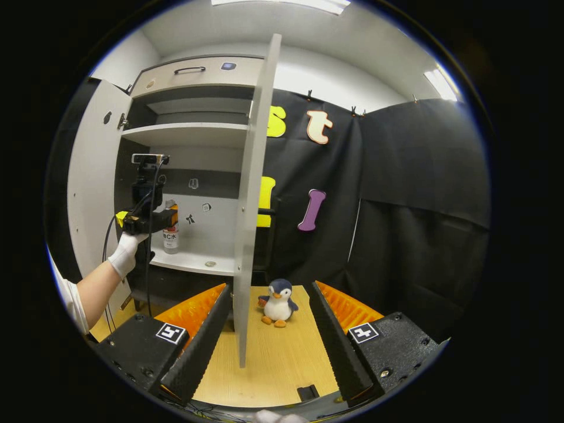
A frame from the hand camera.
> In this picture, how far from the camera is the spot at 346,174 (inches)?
43.5
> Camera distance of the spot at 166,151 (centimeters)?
57.2
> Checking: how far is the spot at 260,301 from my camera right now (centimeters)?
65.7
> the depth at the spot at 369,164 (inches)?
40.8
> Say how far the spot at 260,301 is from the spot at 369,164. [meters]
1.107
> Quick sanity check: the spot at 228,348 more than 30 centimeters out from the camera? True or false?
True
